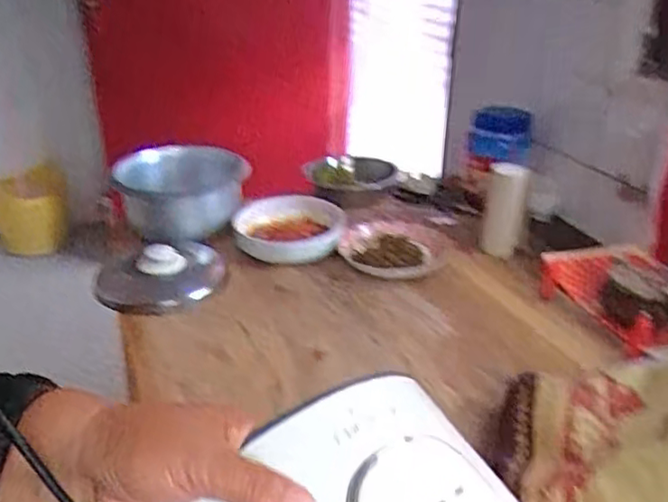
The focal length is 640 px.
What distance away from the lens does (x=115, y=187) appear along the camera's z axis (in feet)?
4.131

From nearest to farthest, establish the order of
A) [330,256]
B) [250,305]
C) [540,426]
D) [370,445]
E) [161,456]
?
[161,456], [370,445], [540,426], [250,305], [330,256]

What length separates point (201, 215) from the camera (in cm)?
118.9

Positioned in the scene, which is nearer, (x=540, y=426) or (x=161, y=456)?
(x=161, y=456)

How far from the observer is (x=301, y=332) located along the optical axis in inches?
37.64

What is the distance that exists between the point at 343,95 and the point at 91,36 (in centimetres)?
89.7

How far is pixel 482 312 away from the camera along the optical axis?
3.352 feet

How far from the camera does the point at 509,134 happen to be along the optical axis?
4.600ft

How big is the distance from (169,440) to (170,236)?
941 millimetres

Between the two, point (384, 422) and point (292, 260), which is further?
point (292, 260)

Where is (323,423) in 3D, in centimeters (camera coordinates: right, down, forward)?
(-0.6, 9.2, 33.9)

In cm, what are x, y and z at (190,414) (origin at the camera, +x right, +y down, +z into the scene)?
(-7.5, 8.5, 33.3)

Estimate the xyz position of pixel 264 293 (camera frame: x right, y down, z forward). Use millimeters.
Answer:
(-112, 69, 1036)

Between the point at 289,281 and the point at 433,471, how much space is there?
29.32 inches

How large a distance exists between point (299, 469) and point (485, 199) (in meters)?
1.242

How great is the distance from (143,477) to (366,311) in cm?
70.1

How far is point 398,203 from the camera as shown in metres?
1.367

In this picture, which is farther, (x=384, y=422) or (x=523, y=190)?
(x=523, y=190)

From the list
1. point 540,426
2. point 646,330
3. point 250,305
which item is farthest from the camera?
point 250,305

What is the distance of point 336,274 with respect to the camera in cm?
106.9

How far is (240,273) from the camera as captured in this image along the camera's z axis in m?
1.066

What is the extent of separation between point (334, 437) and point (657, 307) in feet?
2.522

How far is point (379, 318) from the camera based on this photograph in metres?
0.972
